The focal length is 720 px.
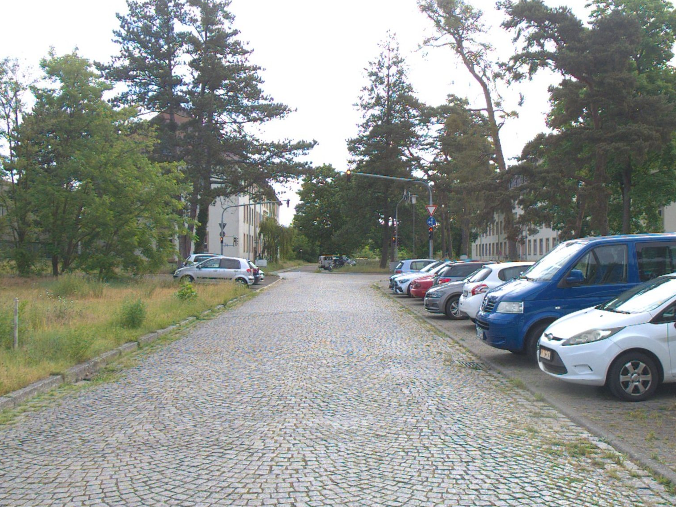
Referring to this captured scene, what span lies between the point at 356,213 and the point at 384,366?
67.1m

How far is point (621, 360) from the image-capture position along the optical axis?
8.40 m

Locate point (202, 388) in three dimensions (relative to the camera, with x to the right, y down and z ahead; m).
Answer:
(-1.64, 1.55, 8.69)

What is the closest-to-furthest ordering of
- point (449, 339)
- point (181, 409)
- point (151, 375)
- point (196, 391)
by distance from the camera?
point (181, 409) < point (196, 391) < point (151, 375) < point (449, 339)

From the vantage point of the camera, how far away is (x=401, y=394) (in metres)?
8.38

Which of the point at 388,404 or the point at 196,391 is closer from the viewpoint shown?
the point at 388,404

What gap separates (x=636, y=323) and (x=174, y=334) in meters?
9.90

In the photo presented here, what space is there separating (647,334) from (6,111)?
1178 inches

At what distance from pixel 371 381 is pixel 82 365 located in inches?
166

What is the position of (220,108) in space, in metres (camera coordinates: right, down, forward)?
(-8.55, -10.01, 52.30)

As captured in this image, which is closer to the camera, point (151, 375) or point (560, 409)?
point (560, 409)

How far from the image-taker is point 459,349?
43.5 feet

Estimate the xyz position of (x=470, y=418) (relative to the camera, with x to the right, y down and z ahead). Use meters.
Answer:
(1.34, 1.60, 7.28)

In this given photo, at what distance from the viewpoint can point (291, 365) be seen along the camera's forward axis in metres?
10.4

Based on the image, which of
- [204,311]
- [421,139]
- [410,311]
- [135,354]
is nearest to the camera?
[135,354]

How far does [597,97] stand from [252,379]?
29.1m

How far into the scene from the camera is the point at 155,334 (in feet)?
46.9

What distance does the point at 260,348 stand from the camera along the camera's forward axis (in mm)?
12347

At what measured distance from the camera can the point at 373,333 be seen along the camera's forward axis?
583 inches

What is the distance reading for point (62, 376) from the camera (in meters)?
9.32

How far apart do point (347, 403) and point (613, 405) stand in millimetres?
3022

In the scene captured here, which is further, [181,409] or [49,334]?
[49,334]

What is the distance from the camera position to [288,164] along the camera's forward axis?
5282 cm
